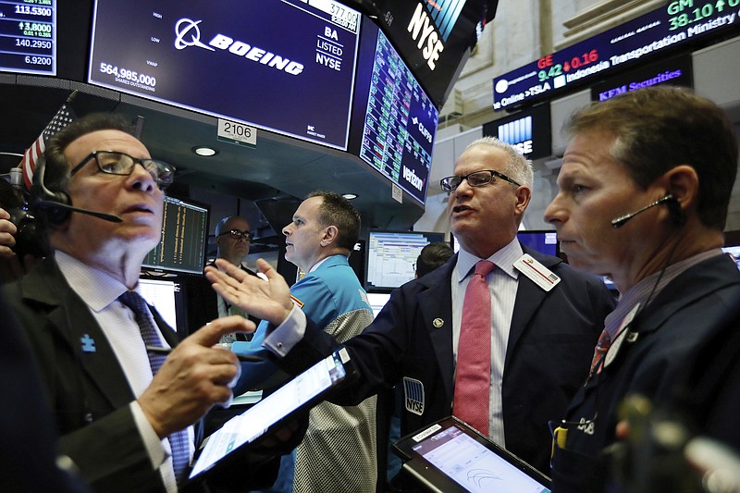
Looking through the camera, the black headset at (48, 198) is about 34.0 inches away.
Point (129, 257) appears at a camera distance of 35.4 inches.
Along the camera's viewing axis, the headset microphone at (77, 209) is 33.1 inches out.
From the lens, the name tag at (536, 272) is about 46.9 inches away.
